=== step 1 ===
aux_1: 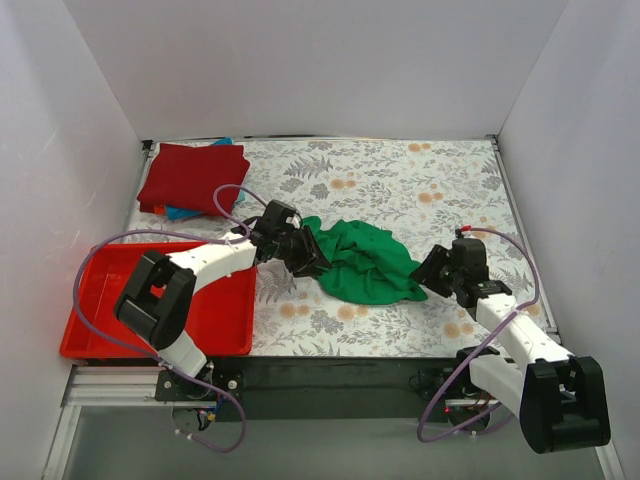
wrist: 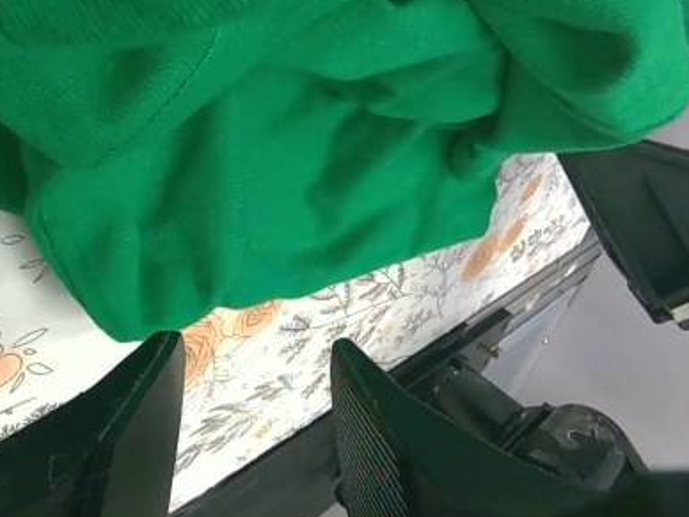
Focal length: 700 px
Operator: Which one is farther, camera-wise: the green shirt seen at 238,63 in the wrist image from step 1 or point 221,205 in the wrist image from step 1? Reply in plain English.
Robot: Comparing the green shirt seen at 238,63 in the wrist image from step 1 with point 221,205 in the wrist image from step 1, the object at greater depth is point 221,205 in the wrist image from step 1.
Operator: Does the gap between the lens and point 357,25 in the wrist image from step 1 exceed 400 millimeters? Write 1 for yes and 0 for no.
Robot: 0
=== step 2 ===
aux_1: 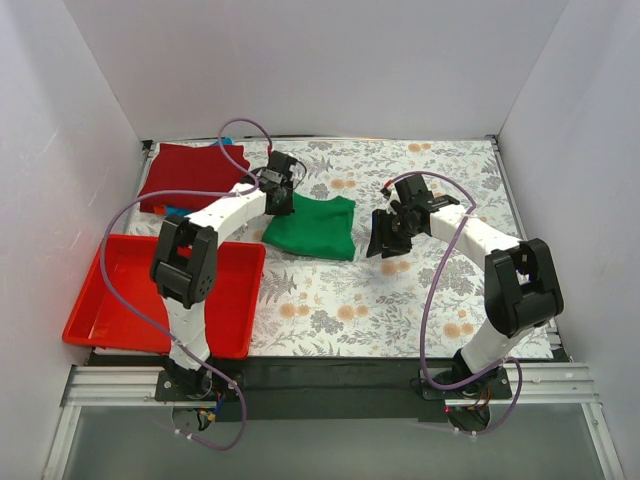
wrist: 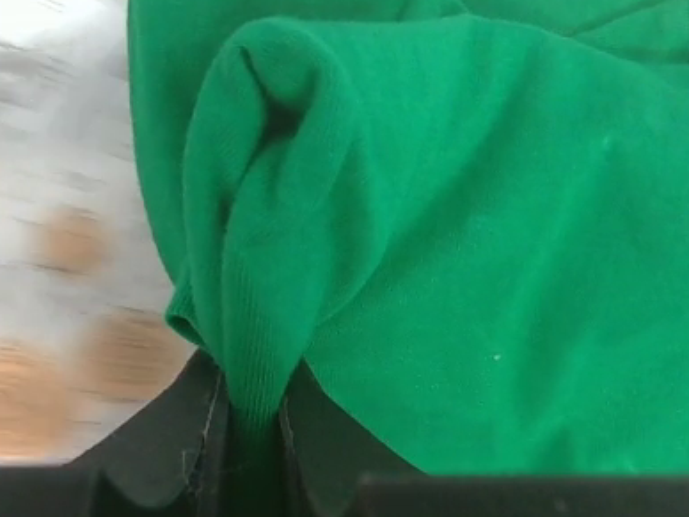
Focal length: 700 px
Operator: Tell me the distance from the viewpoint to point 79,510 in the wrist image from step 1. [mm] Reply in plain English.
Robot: Along the camera's viewing axis, point 79,510 in the wrist image from step 1 is 65 millimeters out.
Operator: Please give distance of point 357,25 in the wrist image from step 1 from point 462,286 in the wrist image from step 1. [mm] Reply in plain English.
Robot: The real-world distance between point 357,25 in the wrist image from step 1 and point 462,286 in the wrist image from step 1 is approximately 339 millimeters.
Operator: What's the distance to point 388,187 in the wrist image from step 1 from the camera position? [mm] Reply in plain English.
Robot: The camera sees point 388,187 in the wrist image from step 1 at a depth of 291 millimeters.
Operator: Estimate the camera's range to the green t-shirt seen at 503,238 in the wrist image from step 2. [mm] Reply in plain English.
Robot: Looking through the camera, the green t-shirt seen at 503,238 in the wrist image from step 2 is about 195 millimeters away.
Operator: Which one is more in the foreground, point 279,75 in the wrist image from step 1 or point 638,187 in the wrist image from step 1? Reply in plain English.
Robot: In the depth comparison of point 279,75 in the wrist image from step 1 and point 638,187 in the wrist image from step 1, the closer one is point 279,75 in the wrist image from step 1.
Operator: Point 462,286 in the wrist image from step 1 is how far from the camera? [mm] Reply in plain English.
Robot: From the lens, point 462,286 in the wrist image from step 1 is about 473 millimeters away.
